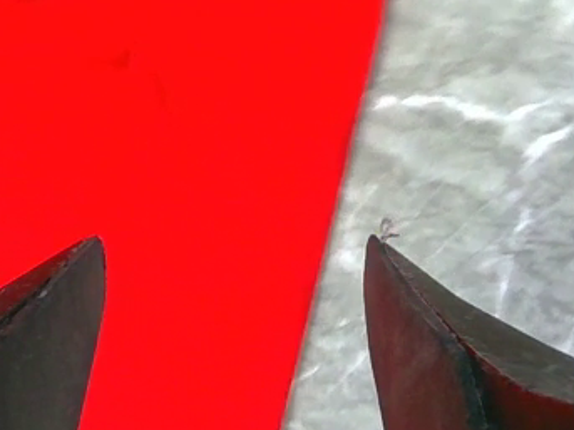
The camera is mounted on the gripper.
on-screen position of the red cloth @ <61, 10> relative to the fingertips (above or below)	above
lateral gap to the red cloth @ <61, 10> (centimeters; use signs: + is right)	-7.6
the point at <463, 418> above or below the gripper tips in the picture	below
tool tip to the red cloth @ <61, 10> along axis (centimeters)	14.3
